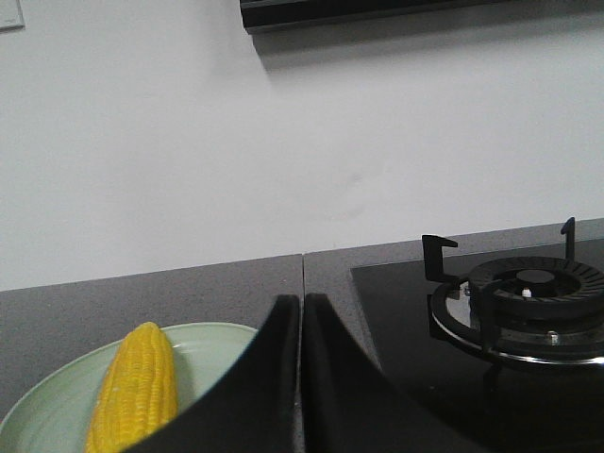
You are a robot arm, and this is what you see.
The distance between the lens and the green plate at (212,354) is 388 mm.
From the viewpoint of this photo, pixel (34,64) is 590 mm away.
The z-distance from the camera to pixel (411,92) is 634 mm.
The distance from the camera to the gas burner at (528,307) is 398 mm.
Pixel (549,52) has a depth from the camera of 632 mm.
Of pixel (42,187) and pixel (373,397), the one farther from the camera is pixel (42,187).
